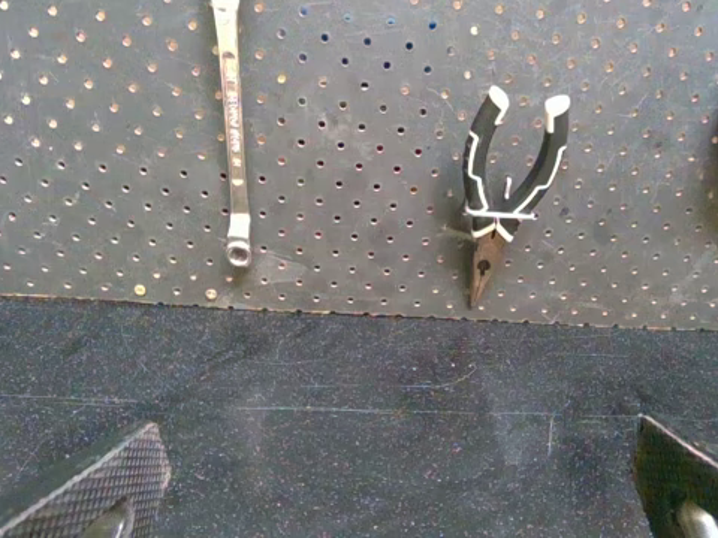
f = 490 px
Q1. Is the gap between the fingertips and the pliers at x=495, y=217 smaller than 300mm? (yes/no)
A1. Yes.

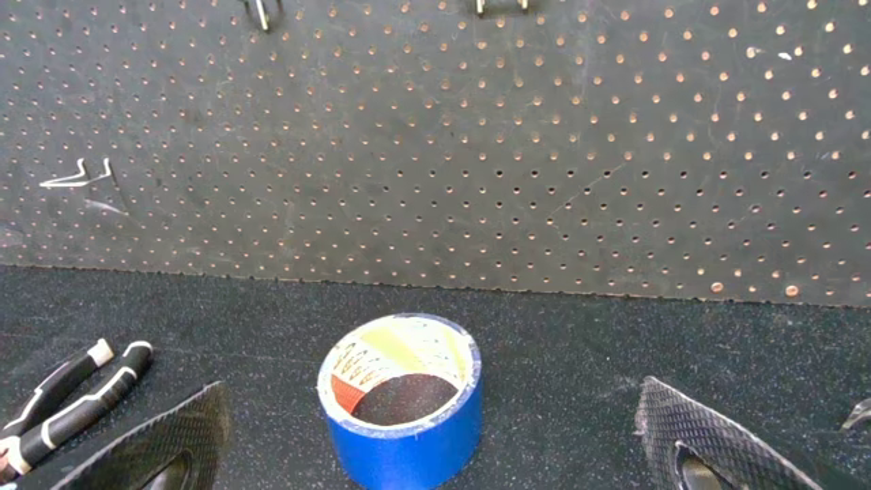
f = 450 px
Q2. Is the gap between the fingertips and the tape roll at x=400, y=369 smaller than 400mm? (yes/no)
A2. Yes.

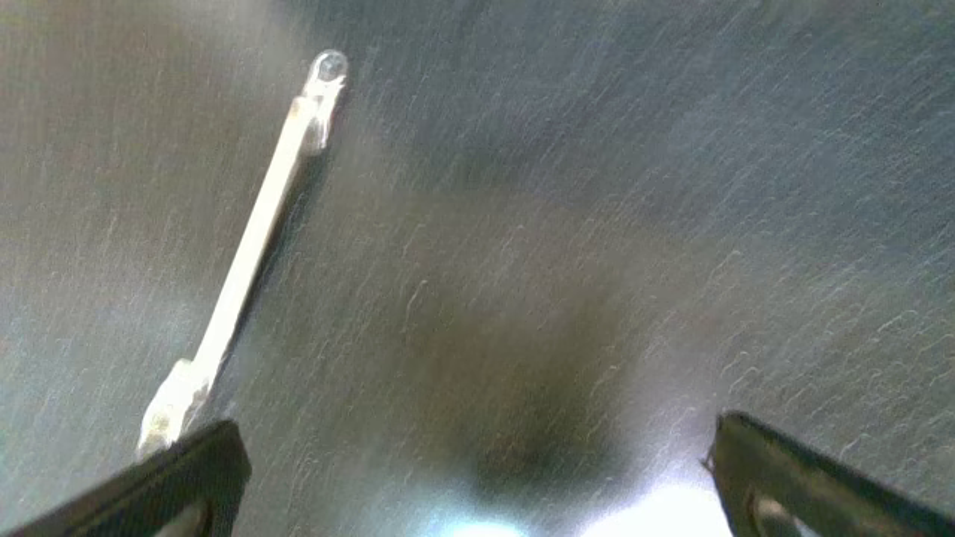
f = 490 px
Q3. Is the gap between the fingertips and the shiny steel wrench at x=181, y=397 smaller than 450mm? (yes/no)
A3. Yes.

